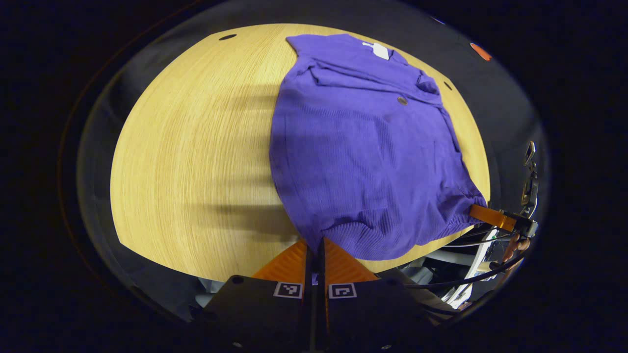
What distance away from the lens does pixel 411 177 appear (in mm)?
240

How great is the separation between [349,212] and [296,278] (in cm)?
12.5

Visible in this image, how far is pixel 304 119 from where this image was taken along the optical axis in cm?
20.0

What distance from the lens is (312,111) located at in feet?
0.662

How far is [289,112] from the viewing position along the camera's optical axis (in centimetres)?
20.0

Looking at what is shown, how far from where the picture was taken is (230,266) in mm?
168

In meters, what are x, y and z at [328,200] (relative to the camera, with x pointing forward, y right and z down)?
(0.190, 0.019, 0.028)

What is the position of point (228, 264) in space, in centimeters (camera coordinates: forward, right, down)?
(16.8, -11.9, 13.6)

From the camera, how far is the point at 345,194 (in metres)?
0.192

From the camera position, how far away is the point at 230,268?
168 mm

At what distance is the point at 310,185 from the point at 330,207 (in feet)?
0.131

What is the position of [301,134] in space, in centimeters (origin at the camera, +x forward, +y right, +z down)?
(19.7, -1.5, -6.8)

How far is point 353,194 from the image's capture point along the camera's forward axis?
19.4cm

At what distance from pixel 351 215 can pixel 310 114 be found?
16.6cm

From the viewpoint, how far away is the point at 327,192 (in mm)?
189
